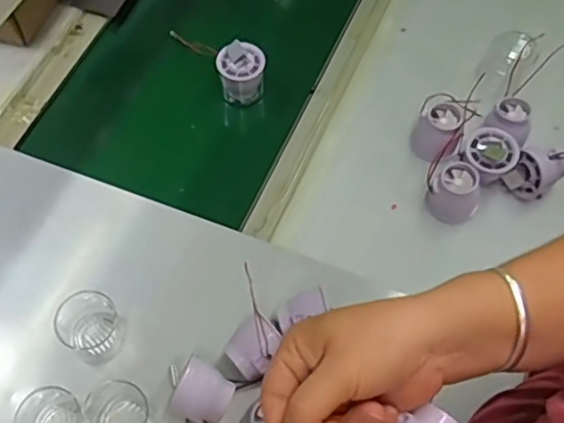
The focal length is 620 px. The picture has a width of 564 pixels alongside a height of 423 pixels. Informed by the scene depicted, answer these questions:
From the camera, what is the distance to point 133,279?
0.629m

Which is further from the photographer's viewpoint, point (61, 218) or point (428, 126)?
point (428, 126)

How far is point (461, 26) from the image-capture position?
0.889 m

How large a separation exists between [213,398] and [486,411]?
0.773ft

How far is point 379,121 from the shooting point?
811 millimetres

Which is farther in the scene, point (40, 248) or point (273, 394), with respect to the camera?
point (40, 248)

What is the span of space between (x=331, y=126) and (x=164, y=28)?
0.870 ft

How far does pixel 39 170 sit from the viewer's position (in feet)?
2.306

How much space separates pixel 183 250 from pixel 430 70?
1.425 ft

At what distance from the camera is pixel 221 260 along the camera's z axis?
64.3cm

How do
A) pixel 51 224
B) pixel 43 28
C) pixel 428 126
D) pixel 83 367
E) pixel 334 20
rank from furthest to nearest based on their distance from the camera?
pixel 334 20, pixel 43 28, pixel 428 126, pixel 51 224, pixel 83 367

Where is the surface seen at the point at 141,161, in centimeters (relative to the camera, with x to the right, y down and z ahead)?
(-18.8, -6.6, 82.3)

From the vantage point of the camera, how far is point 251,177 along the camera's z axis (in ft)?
2.814

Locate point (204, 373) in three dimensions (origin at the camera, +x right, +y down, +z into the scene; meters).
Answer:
(-0.072, 0.150, 0.563)

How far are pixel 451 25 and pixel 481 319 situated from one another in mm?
629

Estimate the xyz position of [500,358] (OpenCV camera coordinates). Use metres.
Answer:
(0.125, 0.085, 0.360)

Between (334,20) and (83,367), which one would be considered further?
(334,20)

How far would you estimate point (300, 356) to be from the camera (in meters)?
0.357

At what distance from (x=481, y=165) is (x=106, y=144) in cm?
46.5

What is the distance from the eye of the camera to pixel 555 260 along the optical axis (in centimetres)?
37.6

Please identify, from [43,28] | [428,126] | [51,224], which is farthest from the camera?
[43,28]

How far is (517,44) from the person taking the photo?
784 millimetres

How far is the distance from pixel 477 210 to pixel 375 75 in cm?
22.8
